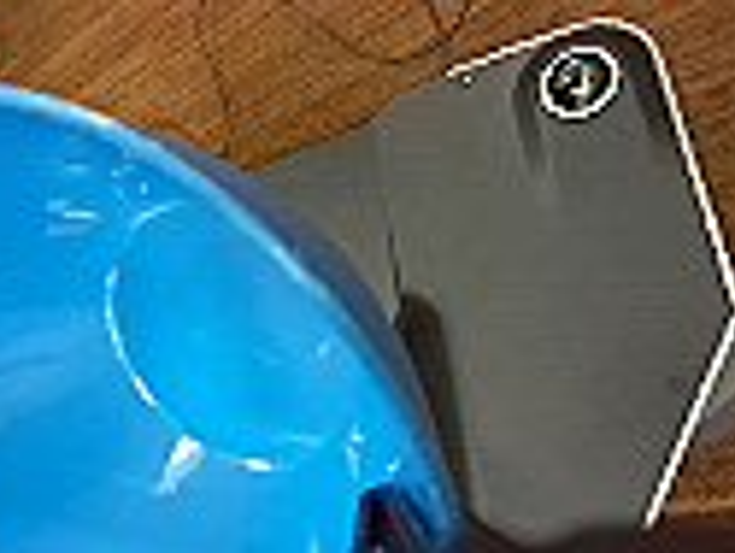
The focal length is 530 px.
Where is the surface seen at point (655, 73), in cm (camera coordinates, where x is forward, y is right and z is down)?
(41.0, 21.1, -15.0)

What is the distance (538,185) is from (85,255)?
0.359 metres

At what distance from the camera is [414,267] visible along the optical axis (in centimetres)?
46.6

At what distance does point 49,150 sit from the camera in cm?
12.3

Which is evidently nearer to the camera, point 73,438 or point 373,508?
point 373,508

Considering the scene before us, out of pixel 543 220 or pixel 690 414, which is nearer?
pixel 690 414

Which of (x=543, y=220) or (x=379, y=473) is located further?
(x=543, y=220)

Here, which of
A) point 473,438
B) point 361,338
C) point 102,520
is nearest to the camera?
point 361,338

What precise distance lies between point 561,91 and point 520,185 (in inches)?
3.06

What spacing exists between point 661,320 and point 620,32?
220mm

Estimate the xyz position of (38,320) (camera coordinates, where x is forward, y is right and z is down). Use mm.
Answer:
(162, -106, 14)

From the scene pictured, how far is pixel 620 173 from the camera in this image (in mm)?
411

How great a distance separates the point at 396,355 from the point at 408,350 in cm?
35.3

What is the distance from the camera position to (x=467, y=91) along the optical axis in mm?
470

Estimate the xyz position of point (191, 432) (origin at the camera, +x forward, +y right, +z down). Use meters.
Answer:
(0.183, -0.062, 0.055)

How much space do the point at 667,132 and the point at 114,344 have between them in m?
0.398

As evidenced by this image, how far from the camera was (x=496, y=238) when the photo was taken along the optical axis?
1.450 feet

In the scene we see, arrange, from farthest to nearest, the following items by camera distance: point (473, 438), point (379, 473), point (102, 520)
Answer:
point (473, 438) > point (102, 520) > point (379, 473)

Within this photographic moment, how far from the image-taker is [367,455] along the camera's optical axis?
0.151 m

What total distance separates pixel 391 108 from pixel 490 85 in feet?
0.301

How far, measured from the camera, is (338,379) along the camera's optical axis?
0.516 feet

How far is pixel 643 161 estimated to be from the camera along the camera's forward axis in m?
0.406

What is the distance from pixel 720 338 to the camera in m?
0.367
